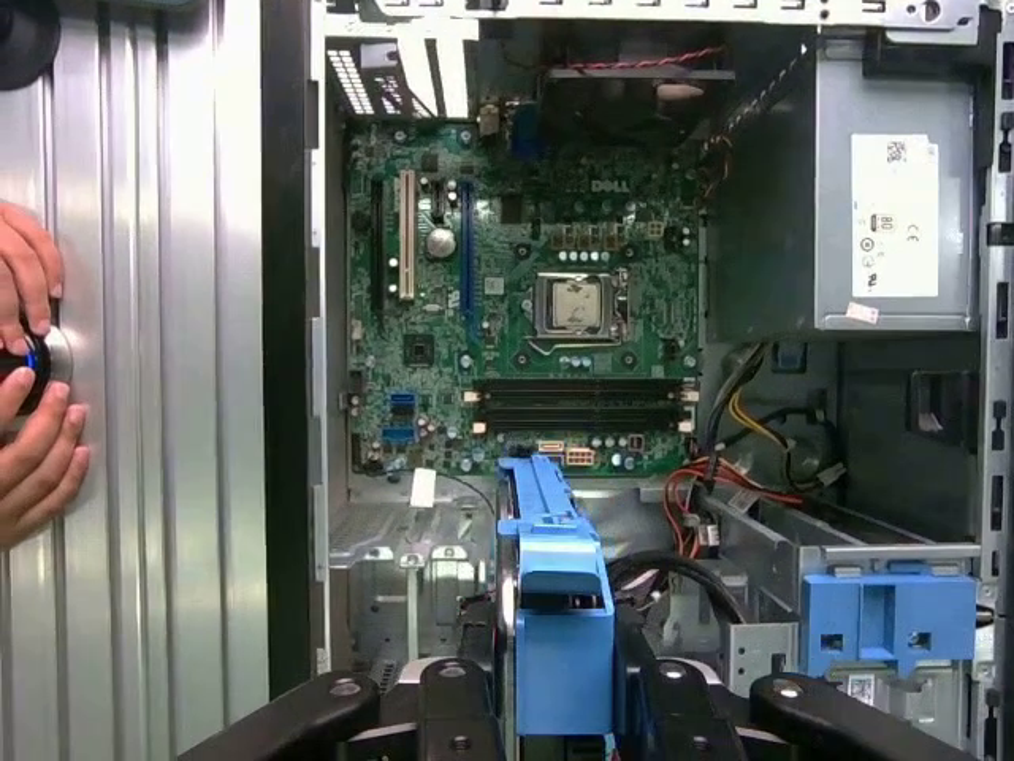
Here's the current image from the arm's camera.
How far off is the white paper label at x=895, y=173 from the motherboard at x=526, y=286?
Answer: 0.221 m
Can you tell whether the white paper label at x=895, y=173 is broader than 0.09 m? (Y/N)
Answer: N
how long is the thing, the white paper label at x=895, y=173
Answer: 0.077 m
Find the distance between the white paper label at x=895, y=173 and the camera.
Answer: 0.298 m
